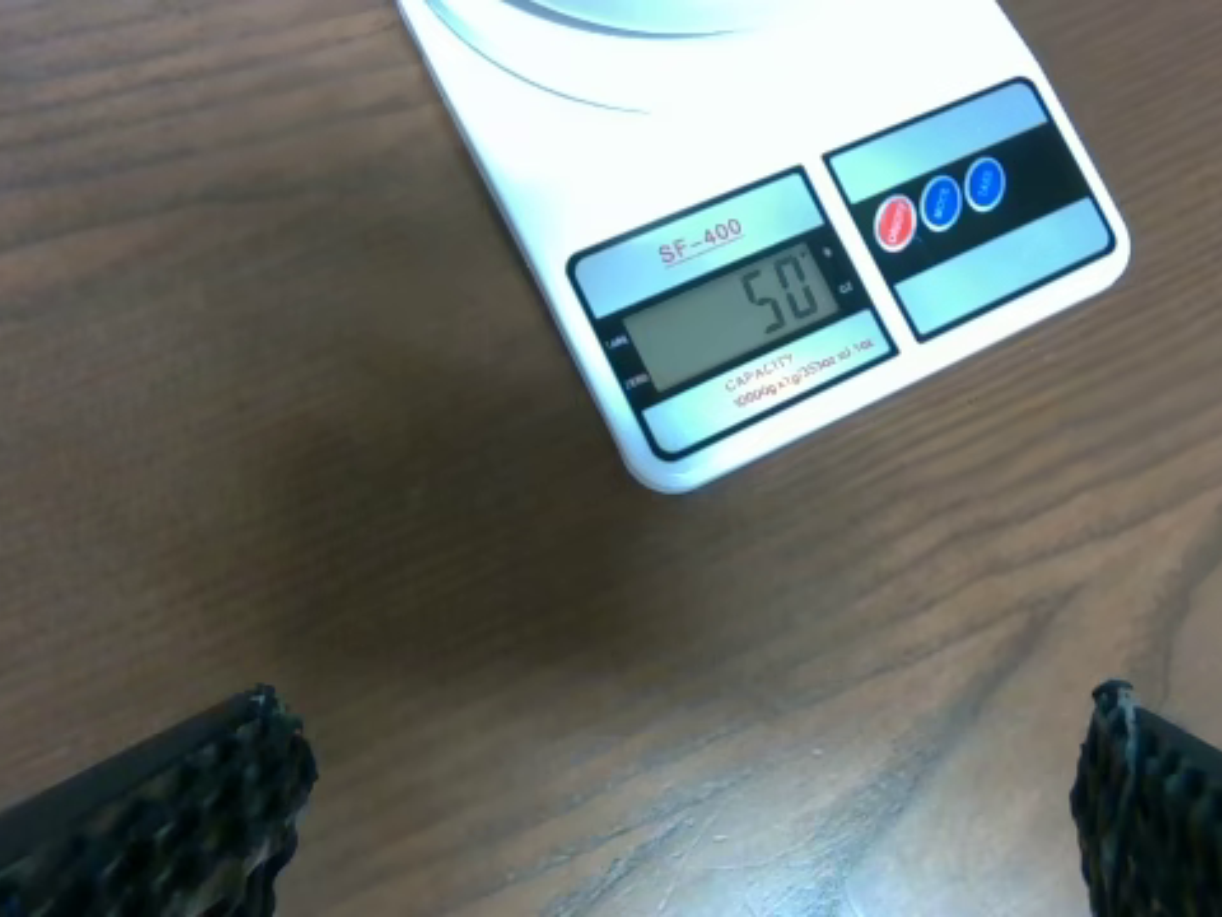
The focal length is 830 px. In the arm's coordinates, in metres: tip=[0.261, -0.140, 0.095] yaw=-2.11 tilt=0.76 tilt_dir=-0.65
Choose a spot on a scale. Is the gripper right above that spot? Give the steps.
Scale: at (790, 177)
Going straight down, the gripper lands at: (647, 734)
Gap right in the image ≈ 0.031 m
Gap up in the image ≈ 0.136 m
Image right, in the arm's axes = (cos(yaw), sin(yaw)) = (cos(-2.11), sin(-2.11)) = (-0.513, -0.858)
Image up, in the arm's axes = (-sin(yaw), cos(yaw)) = (0.858, -0.513)
Move = gap right · image right + gap up · image up = 0.031 · (-0.513, -0.858) + 0.136 · (0.858, -0.513) = (0.101, -0.096) m
New position = tip + move = (0.261, -0.140) + (0.101, -0.096) = (0.362, -0.236) m
Distance to move = √(0.101² + (-0.096)²) = 0.139 m
Lined up (within 0.02 m)? 0.139 ≥ 0.02, so no
